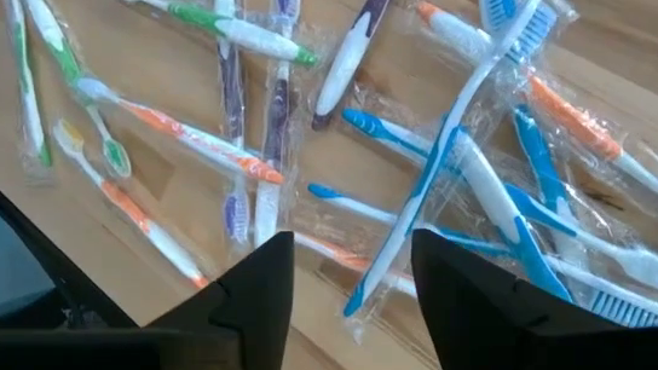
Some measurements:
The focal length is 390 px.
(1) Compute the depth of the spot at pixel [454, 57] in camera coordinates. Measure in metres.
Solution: 0.204
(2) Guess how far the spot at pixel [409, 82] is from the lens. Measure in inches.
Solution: 8.4
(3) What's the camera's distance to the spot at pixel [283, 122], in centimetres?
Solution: 23.5
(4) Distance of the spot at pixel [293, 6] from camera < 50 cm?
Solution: Yes.
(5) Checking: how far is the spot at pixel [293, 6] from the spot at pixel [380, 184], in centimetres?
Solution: 11.5
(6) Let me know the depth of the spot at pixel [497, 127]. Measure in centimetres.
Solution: 19.5
